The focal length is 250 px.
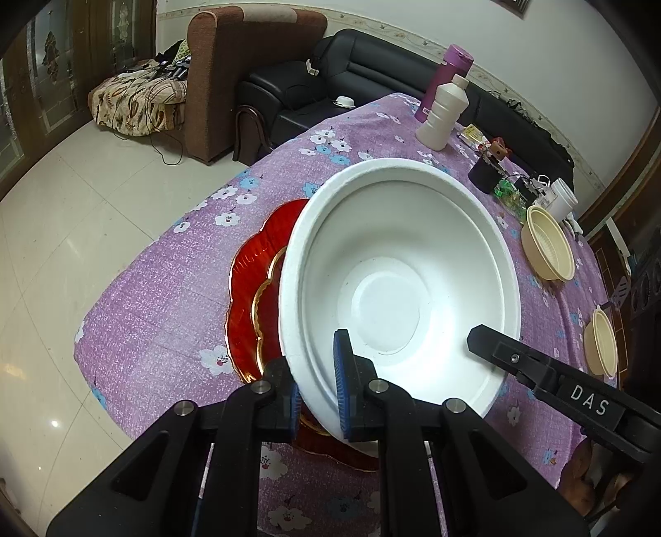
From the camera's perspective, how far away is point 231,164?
4.530ft

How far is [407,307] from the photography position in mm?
160

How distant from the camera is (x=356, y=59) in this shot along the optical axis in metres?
1.122

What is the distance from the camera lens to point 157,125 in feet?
3.707

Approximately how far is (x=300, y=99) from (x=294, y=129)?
208mm

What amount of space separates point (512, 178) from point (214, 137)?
1.383 meters

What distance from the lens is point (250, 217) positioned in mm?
216

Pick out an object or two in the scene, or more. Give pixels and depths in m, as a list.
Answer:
- red plate [248, 298]: 0.143 m

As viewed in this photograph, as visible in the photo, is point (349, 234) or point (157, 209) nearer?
point (349, 234)

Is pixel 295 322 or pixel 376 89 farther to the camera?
pixel 376 89

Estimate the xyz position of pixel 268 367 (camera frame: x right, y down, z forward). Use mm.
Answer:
(-19, 37, 90)

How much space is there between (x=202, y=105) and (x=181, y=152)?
0.463 metres

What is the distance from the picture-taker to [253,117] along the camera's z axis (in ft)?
3.697

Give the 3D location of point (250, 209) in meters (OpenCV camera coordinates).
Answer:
(-0.062, -0.056, 0.221)

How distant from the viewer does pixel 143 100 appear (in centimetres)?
102.3

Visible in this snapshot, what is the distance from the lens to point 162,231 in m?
1.061

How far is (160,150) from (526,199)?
187.8cm

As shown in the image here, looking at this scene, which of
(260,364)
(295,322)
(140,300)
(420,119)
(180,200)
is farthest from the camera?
(180,200)
